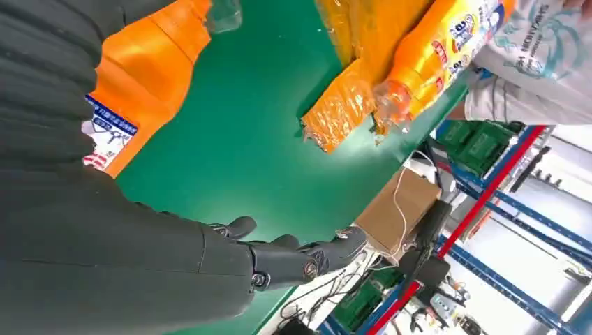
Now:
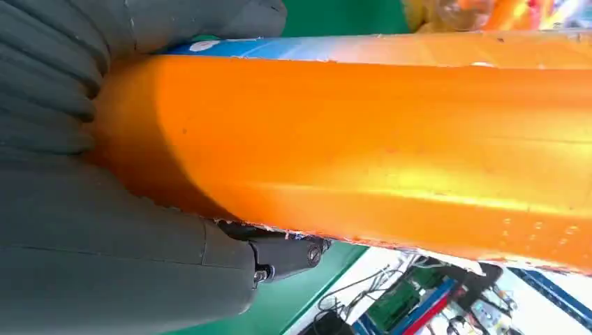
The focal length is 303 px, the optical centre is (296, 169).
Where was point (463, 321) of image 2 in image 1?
[425, 313]
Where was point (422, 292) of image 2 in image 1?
[385, 291]
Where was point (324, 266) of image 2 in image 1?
hidden
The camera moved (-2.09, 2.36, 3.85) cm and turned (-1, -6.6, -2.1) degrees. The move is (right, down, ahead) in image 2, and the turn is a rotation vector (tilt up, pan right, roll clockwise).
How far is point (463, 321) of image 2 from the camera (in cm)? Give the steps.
Match in image 1: (425, 313)
Lens distortion: small
Without the rotation = (425, 313) rotated by (1, 6.6, 2.1) degrees = (462, 320)
Parallax in x = 462 - 463 = -1 px, too small to triangulate
Depth by eye: about 352.6 cm
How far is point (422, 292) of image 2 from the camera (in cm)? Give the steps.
Match in image 1: (385, 291)
Lens distortion: small
Without the rotation = (385, 291) rotated by (1, 6.6, 2.1) degrees = (419, 294)
Parallax in x = 419 - 422 = -3 px, too small to triangulate
Depth by eye: about 229.6 cm
